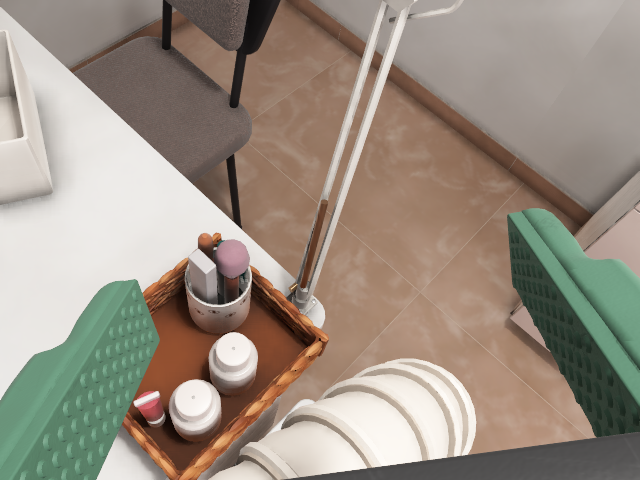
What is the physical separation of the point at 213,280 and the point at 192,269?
0.087ft

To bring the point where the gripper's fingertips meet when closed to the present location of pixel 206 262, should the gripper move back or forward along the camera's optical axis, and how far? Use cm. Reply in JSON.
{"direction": "forward", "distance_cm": 49.0}

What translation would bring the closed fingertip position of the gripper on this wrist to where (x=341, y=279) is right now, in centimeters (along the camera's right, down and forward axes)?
(6.3, 10.7, 160.0)

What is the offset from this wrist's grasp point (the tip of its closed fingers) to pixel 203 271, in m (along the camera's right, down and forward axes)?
(-0.126, 0.024, 0.486)

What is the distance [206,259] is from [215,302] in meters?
0.098

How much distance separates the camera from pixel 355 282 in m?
1.754

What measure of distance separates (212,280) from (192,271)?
25mm

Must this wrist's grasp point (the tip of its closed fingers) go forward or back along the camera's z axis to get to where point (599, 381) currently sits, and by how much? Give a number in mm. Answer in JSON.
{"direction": "back", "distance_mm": 57}

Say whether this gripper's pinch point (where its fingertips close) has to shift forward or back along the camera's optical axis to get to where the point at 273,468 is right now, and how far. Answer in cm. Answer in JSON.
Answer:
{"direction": "forward", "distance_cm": 12.3}

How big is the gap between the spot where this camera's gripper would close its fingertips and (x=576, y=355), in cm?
6.6

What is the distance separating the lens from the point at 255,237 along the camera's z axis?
5.847 ft

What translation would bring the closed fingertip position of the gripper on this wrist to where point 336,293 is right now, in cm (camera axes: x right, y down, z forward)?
(4.7, 14.6, 157.6)

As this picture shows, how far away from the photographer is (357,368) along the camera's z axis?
162.8cm

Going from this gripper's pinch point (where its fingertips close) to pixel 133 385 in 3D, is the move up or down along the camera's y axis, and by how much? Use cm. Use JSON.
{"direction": "down", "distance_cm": 2.4}

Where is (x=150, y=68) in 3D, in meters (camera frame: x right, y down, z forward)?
(-0.403, -0.408, 1.406)

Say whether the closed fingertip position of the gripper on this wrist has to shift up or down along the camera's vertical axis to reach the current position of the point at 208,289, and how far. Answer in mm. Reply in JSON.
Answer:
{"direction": "down", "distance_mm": 46}

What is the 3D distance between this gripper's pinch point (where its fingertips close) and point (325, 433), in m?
0.165

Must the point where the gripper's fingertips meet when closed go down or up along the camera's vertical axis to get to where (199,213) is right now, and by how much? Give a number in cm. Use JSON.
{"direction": "up", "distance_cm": 4.9}

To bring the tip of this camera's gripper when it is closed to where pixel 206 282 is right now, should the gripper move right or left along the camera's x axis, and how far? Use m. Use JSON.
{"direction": "left", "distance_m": 0.127}

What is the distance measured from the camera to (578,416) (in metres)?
1.647
